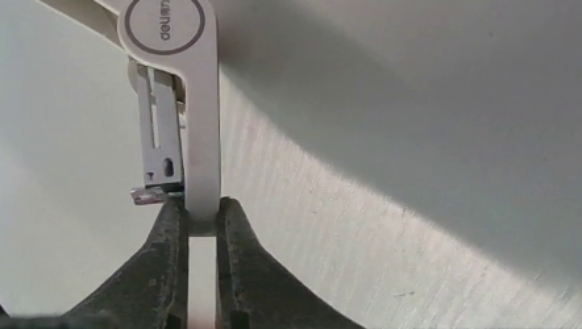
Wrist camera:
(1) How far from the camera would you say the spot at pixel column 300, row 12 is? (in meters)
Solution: 0.145 meters.
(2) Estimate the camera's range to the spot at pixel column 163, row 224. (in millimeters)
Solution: 118 millimeters.
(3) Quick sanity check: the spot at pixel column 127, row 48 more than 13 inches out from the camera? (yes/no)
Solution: No.
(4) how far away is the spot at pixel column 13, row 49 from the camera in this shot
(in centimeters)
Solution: 24.9 centimeters.
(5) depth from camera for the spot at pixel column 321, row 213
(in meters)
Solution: 0.163 meters.
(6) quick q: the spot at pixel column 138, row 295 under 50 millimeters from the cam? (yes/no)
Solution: No.
